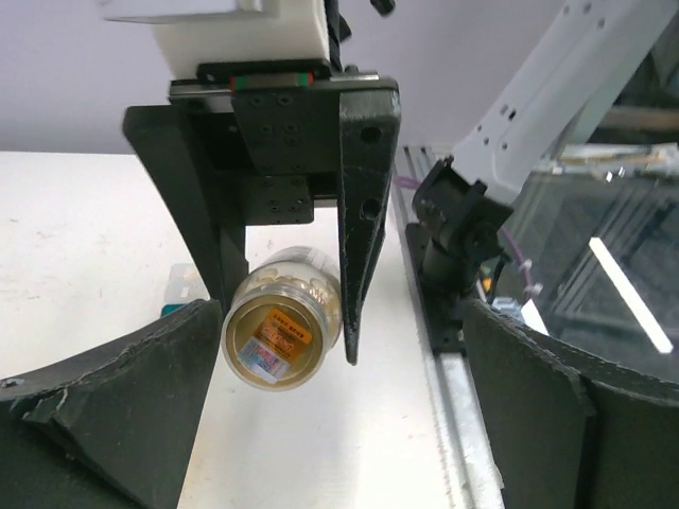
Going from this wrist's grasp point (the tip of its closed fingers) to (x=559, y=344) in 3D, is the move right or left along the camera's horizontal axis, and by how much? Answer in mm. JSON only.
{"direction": "right", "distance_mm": 53}

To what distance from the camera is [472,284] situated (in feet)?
1.53

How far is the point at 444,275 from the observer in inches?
17.77

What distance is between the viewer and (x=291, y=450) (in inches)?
13.70

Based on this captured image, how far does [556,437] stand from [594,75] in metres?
0.34

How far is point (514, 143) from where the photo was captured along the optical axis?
35.3 cm

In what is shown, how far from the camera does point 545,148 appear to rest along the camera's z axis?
361mm

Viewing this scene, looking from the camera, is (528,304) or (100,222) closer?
(528,304)

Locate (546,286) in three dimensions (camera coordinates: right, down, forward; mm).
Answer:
(251, 34, 501)

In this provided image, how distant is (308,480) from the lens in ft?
1.09

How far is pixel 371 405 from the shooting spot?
38.0 cm

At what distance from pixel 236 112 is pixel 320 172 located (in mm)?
48

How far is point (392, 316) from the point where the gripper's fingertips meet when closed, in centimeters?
31.3

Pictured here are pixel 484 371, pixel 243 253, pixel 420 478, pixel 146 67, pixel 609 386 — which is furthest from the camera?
pixel 146 67

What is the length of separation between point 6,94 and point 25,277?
0.34 meters

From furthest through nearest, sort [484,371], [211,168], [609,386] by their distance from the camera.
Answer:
[211,168] → [484,371] → [609,386]

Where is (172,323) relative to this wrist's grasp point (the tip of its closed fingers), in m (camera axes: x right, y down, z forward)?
(-0.046, 0.000, -0.035)

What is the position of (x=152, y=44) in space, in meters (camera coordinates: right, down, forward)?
(-0.264, -0.302, 0.579)

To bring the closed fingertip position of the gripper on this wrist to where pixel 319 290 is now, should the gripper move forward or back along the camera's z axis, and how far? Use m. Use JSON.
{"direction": "forward", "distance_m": 0.022}

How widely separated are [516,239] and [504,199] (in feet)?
0.67

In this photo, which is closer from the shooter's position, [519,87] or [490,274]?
[519,87]

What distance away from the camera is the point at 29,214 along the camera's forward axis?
53.3 centimetres

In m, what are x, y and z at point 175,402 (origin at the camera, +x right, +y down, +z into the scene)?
(-0.044, 0.039, 0.111)

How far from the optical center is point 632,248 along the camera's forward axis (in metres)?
0.56

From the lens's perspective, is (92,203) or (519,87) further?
(92,203)

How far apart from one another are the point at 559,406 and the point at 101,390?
0.09 metres

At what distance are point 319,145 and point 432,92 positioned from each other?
54.7cm
